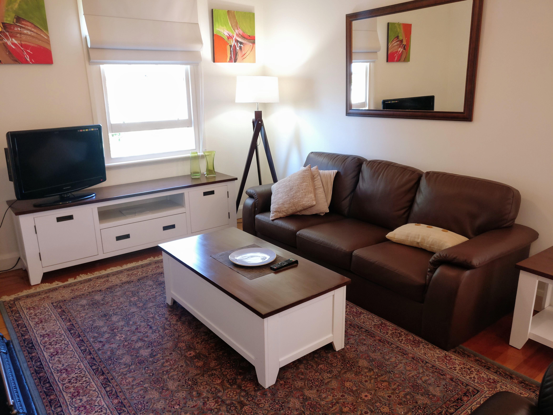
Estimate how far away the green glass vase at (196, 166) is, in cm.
442.7
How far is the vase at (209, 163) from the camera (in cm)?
448.4
